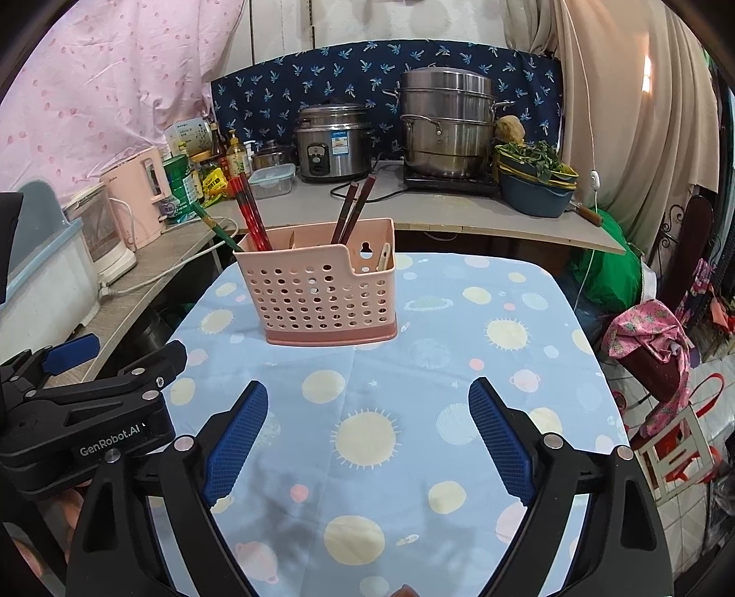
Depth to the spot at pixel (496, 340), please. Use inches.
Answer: 14 in.
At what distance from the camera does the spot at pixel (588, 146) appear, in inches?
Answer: 26 in from the camera.
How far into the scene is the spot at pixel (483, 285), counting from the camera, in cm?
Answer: Around 46 cm.
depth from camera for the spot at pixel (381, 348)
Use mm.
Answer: About 364 mm.
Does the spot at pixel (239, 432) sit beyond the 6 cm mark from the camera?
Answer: Yes
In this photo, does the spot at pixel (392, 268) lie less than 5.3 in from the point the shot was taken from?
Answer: No
